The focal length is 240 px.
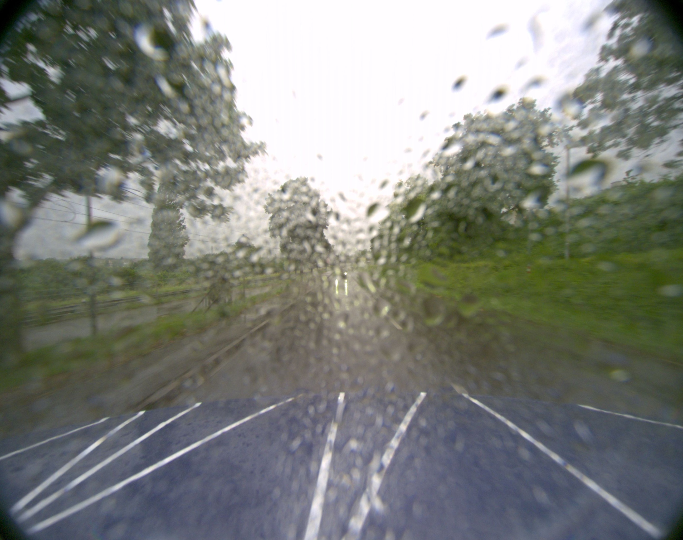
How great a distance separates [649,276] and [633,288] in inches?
32.8

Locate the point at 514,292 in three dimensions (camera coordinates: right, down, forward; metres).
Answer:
(6.01, 0.69, 8.40)

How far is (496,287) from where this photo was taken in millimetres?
9332

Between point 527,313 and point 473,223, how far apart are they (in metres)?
28.8

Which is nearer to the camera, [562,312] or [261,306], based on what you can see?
[562,312]

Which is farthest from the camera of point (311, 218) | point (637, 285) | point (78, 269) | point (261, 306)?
point (78, 269)

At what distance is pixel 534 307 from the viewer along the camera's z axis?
7257mm

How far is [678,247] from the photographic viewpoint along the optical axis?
31.8ft

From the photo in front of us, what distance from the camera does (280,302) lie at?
1151cm

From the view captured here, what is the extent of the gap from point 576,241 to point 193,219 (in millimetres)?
19237

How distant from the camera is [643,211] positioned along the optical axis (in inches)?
492

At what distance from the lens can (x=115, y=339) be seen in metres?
7.47

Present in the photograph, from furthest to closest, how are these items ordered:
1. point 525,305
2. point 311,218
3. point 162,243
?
point 162,243 → point 311,218 → point 525,305

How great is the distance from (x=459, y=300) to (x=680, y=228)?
10664 millimetres

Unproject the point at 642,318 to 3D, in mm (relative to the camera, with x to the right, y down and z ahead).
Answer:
(6019, 925, 4818)

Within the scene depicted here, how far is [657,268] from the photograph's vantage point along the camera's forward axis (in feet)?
20.6

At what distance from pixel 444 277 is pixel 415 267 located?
11.5m

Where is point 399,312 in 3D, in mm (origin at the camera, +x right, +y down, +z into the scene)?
(2099, 1447, 8813)

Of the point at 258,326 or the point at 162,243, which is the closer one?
the point at 258,326

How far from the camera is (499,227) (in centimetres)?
2759

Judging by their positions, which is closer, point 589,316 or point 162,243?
point 589,316

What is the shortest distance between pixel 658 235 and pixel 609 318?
367 inches

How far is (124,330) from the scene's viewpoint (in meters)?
8.00
